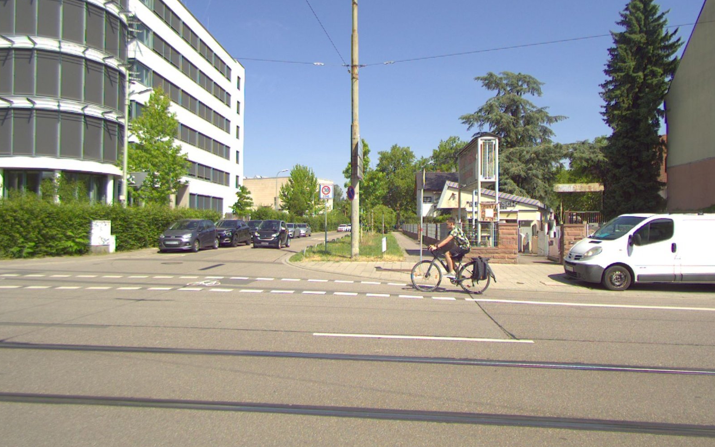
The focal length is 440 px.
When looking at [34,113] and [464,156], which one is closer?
[464,156]

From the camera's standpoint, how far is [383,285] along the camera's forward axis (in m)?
11.0

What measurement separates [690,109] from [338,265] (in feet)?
82.7

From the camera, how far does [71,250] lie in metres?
17.4

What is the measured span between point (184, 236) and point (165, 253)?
1.55m

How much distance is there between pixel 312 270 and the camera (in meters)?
13.5

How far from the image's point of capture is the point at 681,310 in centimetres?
840

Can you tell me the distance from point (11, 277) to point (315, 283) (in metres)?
7.73

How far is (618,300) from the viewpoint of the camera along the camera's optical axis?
960cm

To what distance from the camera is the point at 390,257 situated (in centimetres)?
1648

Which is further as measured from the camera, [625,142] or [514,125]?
[514,125]

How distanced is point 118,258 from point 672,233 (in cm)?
1725

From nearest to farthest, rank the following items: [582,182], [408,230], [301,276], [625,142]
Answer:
1. [301,276]
2. [625,142]
3. [408,230]
4. [582,182]

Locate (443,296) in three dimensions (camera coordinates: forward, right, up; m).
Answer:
(9.49, 1.83, -1.48)

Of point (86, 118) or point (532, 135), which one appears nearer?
point (86, 118)

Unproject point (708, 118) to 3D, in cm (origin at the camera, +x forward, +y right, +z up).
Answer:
(2531, 1987, 573)

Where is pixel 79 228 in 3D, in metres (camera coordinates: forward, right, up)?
(17.64, -11.16, -0.19)

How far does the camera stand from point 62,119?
2388cm

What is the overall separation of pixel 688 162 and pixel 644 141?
3645 mm

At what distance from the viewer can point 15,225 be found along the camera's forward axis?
15823 mm

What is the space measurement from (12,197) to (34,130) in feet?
30.0

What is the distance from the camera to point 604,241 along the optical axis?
38.0ft

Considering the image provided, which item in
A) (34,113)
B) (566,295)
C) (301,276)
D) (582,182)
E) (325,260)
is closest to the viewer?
(566,295)
